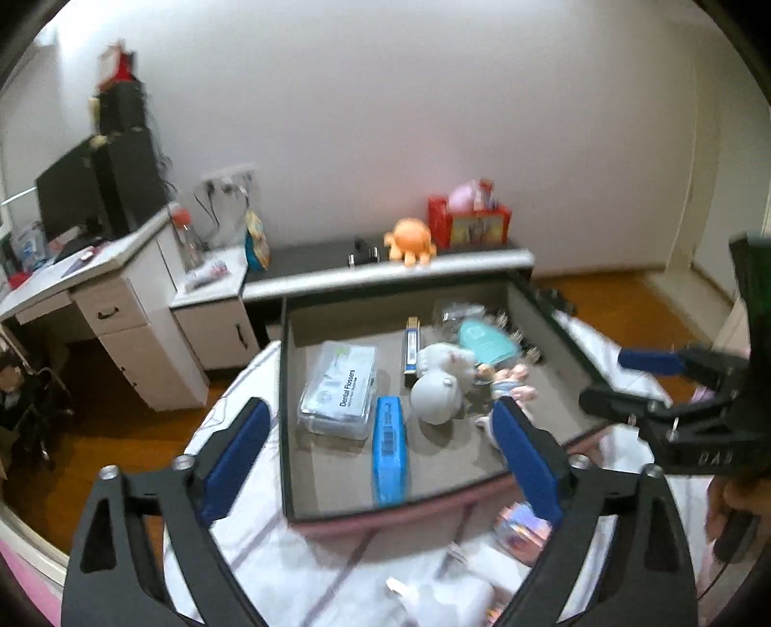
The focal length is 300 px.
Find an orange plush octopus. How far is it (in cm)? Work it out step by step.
Location: (410, 241)
Endpoints: (389, 249), (431, 236)
Size in the image = √((431 - 389)² + (249 - 236)²) = 44 px
Physical size ≈ 17.0 cm
Distance from the camera = focal length · physical size / size in the image = 300 · 17.0 / 44 = 115.9 cm
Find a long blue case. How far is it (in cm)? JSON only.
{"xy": [389, 443], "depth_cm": 22.5}
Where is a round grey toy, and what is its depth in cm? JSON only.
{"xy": [436, 395], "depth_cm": 22.5}
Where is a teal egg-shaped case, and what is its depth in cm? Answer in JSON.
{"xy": [487, 340], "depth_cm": 28.4}
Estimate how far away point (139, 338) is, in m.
0.777
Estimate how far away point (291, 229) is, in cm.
123.7
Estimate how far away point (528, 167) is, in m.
1.247
